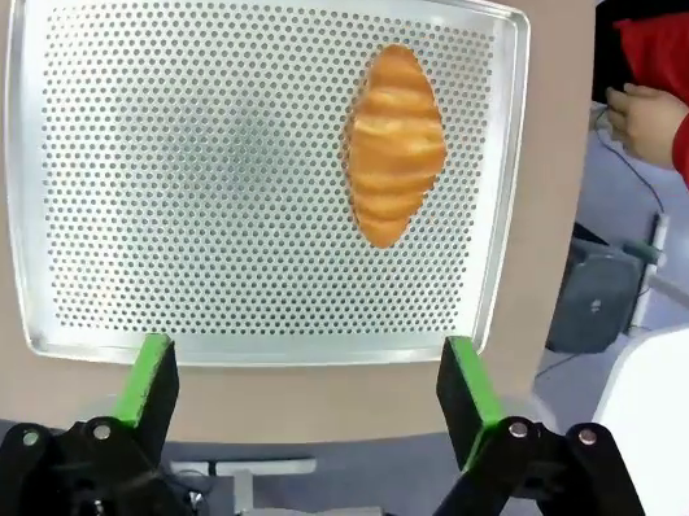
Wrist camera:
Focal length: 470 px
the bread at pixel (395, 144) span: 12.8cm.
grip width for the bread at pixel (395, 144): 7.1cm.
depth of the tray at pixel (178, 153): 33.4cm.
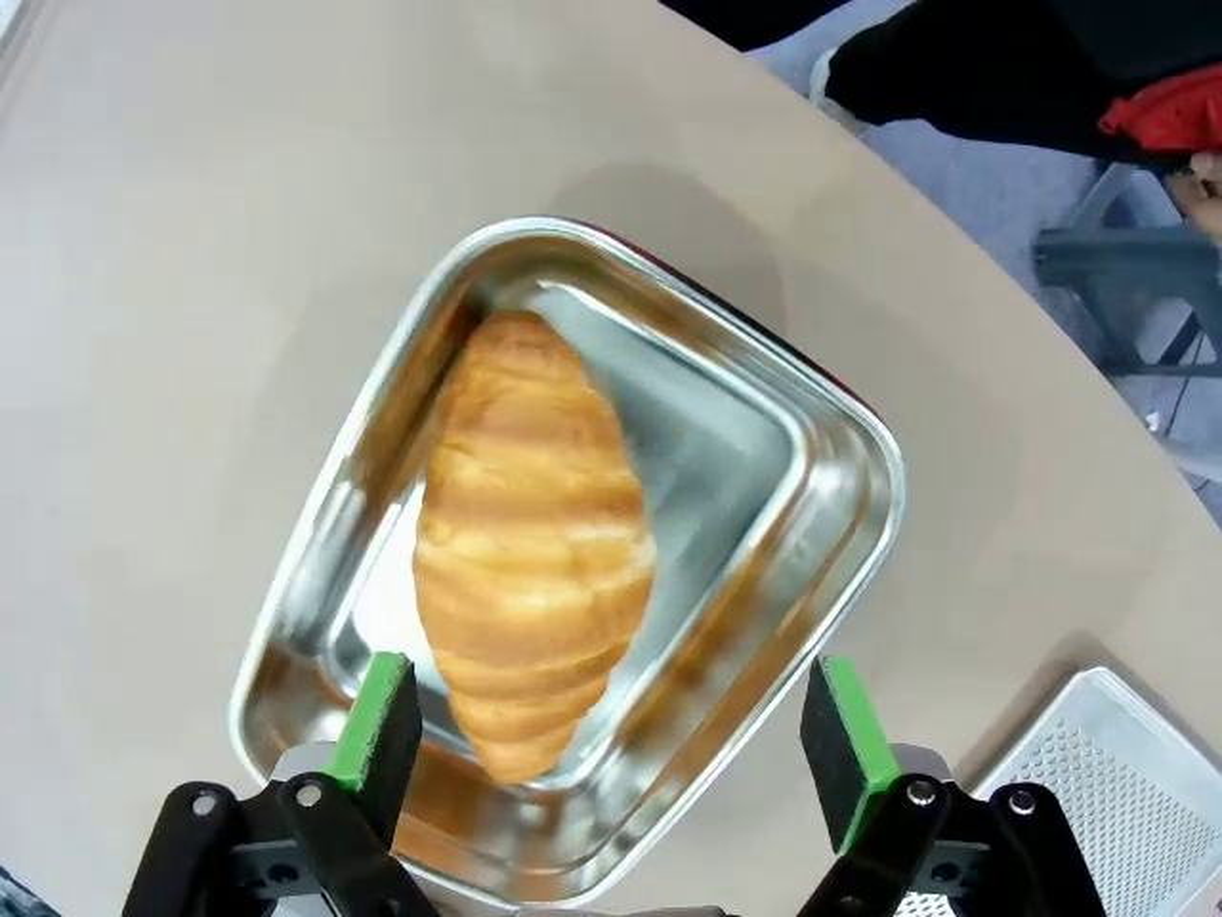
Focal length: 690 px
grip width for the golden croissant at pixel (529, 537): 6.5cm.
depth of the golden croissant at pixel (529, 537): 17.1cm.
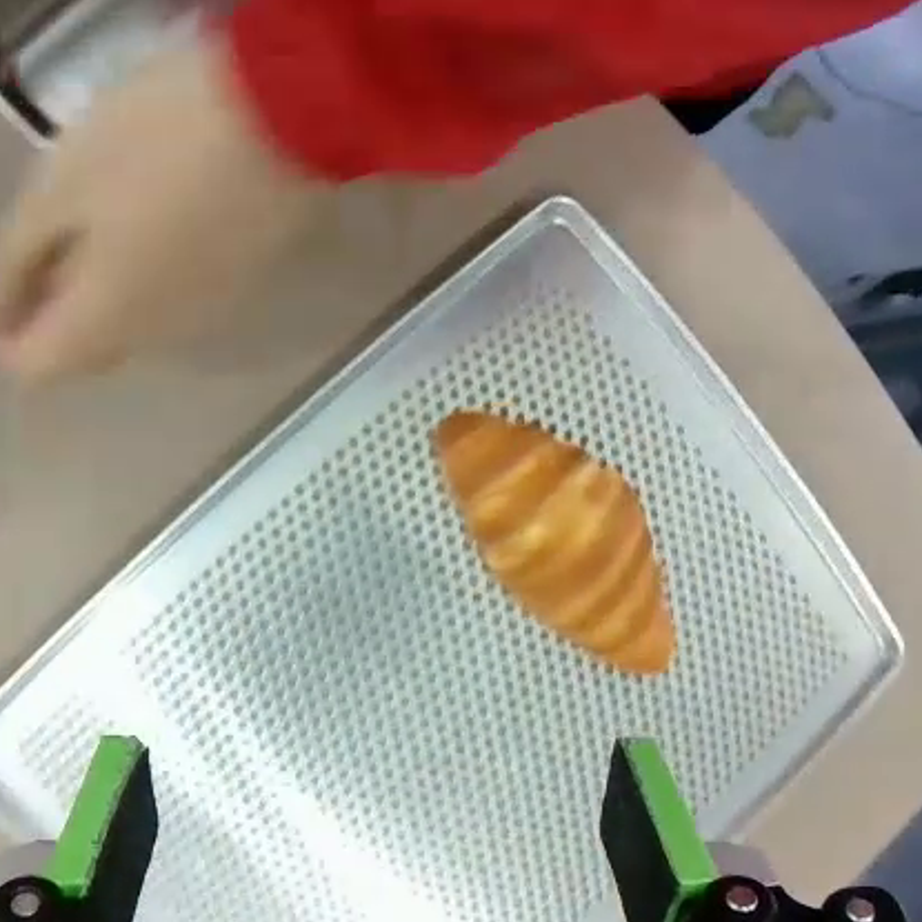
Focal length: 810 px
depth of the golden croissant at pixel (558, 538): 32.1cm.
